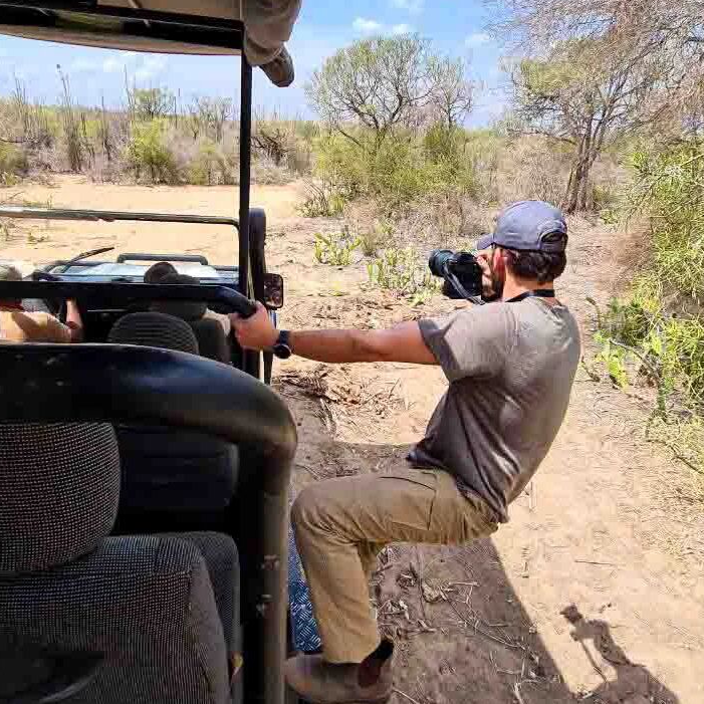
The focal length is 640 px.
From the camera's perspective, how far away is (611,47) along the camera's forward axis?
5.84m

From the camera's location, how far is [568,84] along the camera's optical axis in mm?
7532

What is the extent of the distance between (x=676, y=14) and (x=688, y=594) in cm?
482

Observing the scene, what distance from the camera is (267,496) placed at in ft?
2.84

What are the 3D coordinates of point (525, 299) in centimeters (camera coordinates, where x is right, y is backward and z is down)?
(48, -179, -15)

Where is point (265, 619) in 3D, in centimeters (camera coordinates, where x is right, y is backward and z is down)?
(-13, -96, 40)

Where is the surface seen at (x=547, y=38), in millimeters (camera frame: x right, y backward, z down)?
(2001, -6563, -3201)

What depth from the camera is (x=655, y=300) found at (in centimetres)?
489

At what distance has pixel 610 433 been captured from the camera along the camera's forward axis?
406cm

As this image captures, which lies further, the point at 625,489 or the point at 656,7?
the point at 656,7

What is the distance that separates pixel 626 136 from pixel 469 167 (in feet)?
19.4

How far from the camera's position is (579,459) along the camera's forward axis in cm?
380

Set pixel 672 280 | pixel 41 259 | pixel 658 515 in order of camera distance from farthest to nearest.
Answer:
pixel 41 259 > pixel 672 280 > pixel 658 515

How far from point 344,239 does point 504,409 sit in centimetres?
804

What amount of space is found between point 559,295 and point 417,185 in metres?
4.80

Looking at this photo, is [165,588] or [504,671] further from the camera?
[504,671]

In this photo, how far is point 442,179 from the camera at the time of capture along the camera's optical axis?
11.0 metres

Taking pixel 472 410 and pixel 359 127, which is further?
pixel 359 127

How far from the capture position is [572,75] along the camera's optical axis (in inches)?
271

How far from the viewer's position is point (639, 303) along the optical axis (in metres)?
5.06

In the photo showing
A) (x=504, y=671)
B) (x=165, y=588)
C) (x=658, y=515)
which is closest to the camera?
(x=165, y=588)

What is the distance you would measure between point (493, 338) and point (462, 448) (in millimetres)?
351

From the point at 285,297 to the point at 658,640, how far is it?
4988 millimetres
